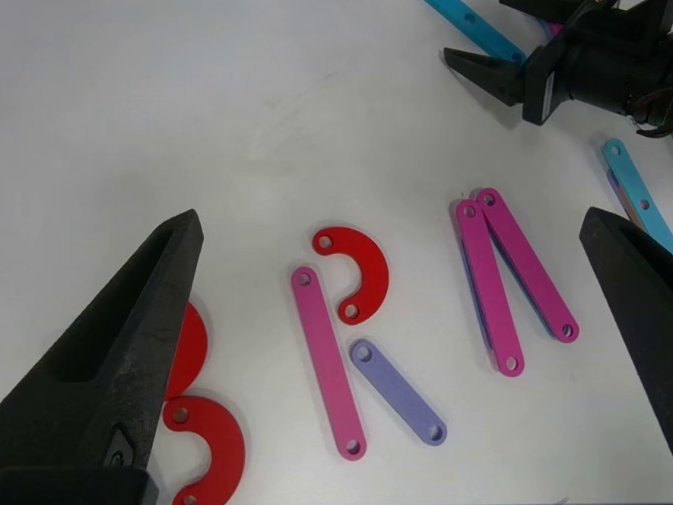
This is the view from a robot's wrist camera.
[request] How far away from the viewer does the spot at column 441, row 468 sit?
A. 3.7 in
B. 12.9 in
C. 6.9 in
[reply] B
[request] Tell me how far into the scene the spot at column 52, row 410 sits, measured from the camera.
A. 1.4 in
B. 2.8 in
C. 5.7 in
[reply] B
[request] Quick one: depth of the spot at column 433, row 314?
A. 32.1 in
B. 21.0 in
C. 49.3 in
D. 13.7 in
[reply] D
[request] Compute the depth of the spot at column 338, row 183 in camera coordinates.
A. 13.9 in
B. 8.0 in
[reply] A
[request] What's the z-distance of the spot at column 385, row 429 from the camera?
A. 7.8 in
B. 4.8 in
C. 12.9 in
D. 2.9 in
[reply] C
[request] Give me the depth of the spot at column 402, row 354.
A. 4.2 in
B. 13.3 in
C. 2.4 in
D. 7.5 in
[reply] B
